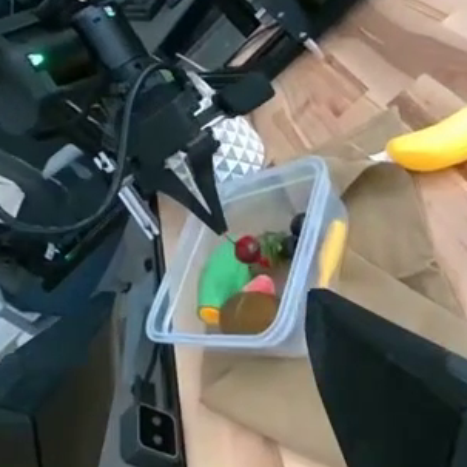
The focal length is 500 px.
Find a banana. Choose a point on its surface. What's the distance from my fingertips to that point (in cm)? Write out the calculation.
Where the fingertips would meet: pixel (220, 310), depth ≈ 10.9 cm
Banana: pixel (461, 137), depth ≈ 37.2 cm
Forward = object depth − fingertip depth = 37.2 − 10.9 = 26.3 cm
Right of the fingertips ≈ 20.6 cm
Down from the fingertips ≈ -8.4 cm
Straight-line distance = √(forward² + right² + down²) = √(26.3² + 20.6² + (-8.4)²) = 34.4 cm
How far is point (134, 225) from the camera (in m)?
0.77
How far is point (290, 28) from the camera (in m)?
0.69
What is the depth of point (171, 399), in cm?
48.8
